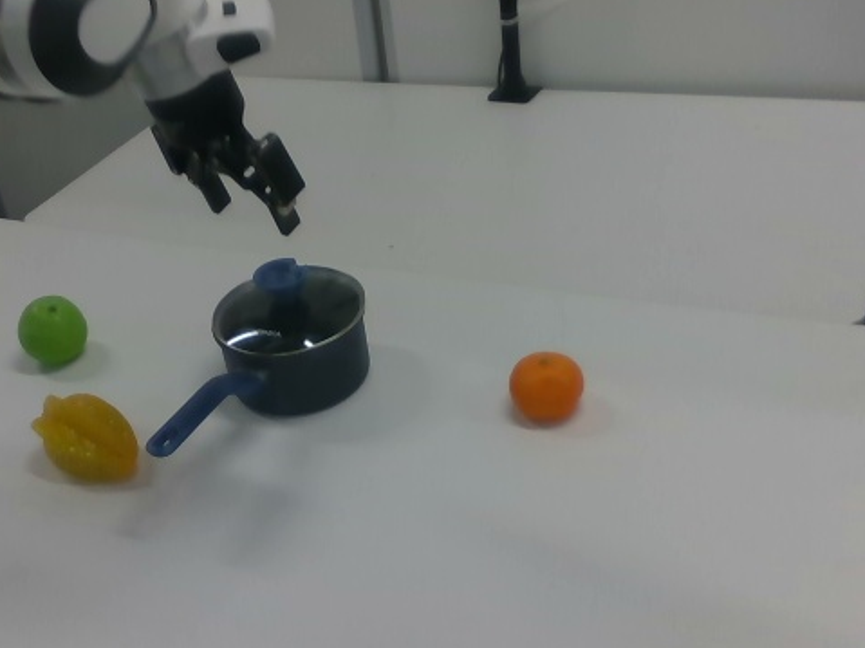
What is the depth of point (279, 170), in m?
0.920
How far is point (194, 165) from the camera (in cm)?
97.5
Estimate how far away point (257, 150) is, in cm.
90.3
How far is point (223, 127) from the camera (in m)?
0.906
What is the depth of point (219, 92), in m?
0.893
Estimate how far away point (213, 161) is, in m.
0.940
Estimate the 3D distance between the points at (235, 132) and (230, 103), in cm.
2.5
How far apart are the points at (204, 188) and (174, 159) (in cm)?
3.9
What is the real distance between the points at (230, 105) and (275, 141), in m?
0.047
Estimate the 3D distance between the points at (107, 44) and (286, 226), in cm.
26.6
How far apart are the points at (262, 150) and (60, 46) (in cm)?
21.0
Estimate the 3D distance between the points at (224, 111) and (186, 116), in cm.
3.2
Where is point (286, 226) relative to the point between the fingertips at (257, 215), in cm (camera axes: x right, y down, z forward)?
2.9, 1.3, -3.9
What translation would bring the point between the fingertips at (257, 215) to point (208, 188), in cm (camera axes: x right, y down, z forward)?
-4.6, -2.6, 0.5
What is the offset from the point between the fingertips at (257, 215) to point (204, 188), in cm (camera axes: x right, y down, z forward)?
-4.9, -2.5, 0.1
